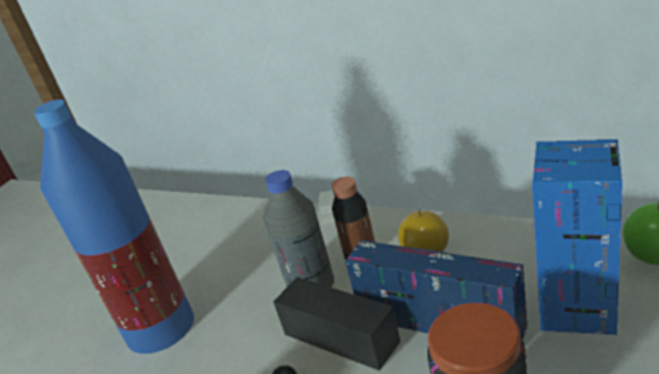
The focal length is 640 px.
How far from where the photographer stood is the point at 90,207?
67.9 cm

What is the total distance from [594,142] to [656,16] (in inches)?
13.38

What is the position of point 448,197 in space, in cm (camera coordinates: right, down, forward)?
(21.4, 2.0, 115.0)

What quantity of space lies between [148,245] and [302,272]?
18.0cm

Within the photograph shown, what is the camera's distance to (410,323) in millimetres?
715

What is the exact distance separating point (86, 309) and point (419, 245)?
0.462 meters

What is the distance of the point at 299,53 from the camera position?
3.638 ft

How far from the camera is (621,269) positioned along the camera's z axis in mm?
727

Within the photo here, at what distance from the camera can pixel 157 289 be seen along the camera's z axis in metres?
0.755

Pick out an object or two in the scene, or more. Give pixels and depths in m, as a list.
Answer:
- block [338,322]: 0.682 m

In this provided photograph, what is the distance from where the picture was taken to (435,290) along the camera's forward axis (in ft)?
2.185

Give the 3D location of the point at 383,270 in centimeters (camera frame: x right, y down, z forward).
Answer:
(5.8, 9.0, 68.7)

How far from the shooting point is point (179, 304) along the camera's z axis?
790 millimetres

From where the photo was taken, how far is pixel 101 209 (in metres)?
0.685
